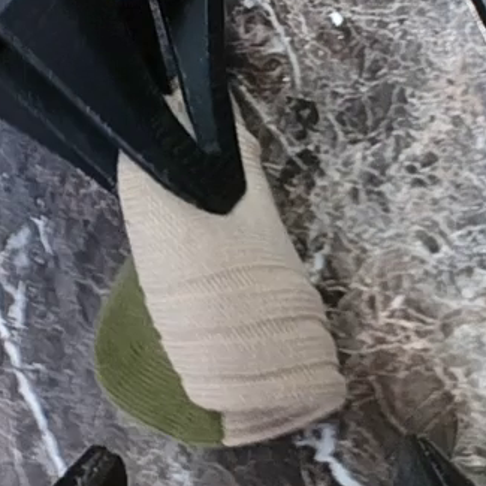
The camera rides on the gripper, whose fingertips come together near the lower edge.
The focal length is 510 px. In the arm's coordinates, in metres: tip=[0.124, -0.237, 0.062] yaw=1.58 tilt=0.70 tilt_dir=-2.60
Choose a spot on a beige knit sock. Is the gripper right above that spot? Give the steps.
Beige knit sock: at (237, 308)
Spot straight below the gripper: (304, 434)
Error right in the image ≈ -0.012 m
Error up in the image ≈ 0.032 m
Image right, in the arm's axes = (cos(yaw), sin(yaw)) = (cos(1.58), sin(1.58)) = (-0.009, 1.000)
Image up, in the arm's axes = (-sin(yaw), cos(yaw)) = (-1.000, -0.009)
Move = error right × image right + error up × image up = -0.012 × (-0.009, 1.000) + 0.032 × (-1.000, -0.009) = (-0.032, -0.012) m
New position = tip + move = (0.124, -0.237) + (-0.032, -0.012) = (0.092, -0.249) m
Length of the move = √((-0.032)² + (-0.012)²) = 0.034 m
Lined up (within 0.02 m)? 0.034 ≥ 0.02, so no
